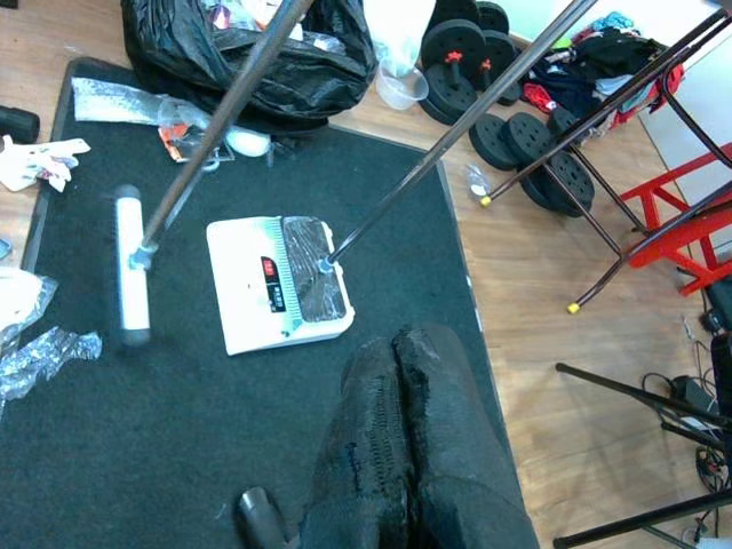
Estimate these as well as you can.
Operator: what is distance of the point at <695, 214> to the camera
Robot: around 1277 millimeters
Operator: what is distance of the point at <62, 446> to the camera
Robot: around 632 millimeters
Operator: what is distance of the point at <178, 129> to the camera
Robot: around 918 millimeters
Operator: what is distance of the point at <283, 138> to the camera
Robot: around 1027 millimeters
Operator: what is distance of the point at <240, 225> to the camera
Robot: around 898 millimeters
